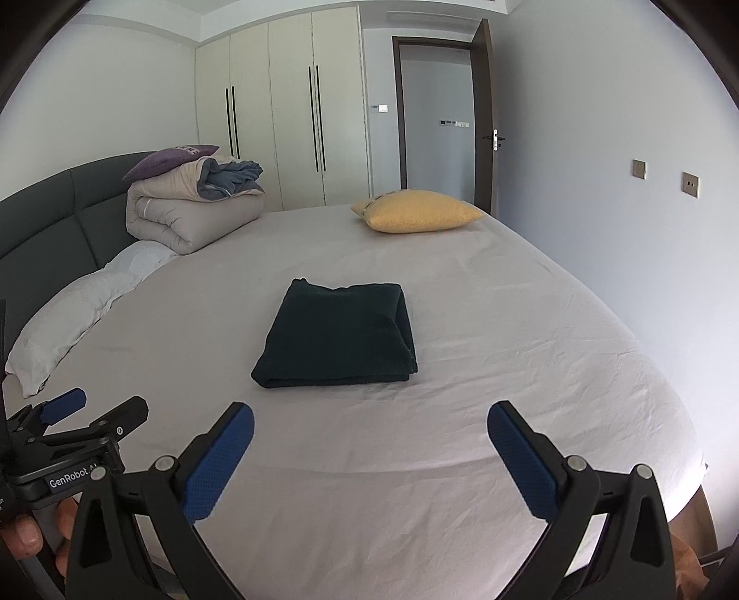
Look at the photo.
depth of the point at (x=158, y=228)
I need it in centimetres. 110.0 cm
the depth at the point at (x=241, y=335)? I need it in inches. 22.2 in
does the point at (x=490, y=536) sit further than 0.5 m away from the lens No
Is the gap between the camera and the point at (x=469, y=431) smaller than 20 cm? No
